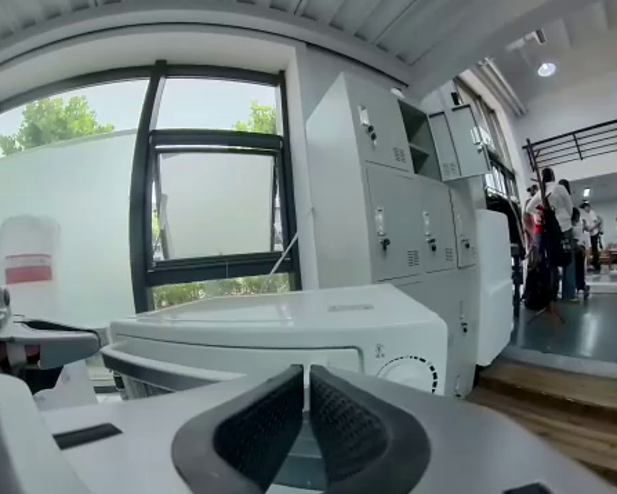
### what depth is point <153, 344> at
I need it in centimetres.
The camera is 19.9 centimetres from point <153, 344>.

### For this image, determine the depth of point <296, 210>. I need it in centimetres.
Around 132.4 centimetres.

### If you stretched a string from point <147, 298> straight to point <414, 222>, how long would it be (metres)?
The distance is about 1.370 metres.

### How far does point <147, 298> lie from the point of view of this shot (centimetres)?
Approximately 93.1 centimetres.

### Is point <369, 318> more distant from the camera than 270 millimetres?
Nope.

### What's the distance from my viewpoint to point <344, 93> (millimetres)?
775 millimetres.

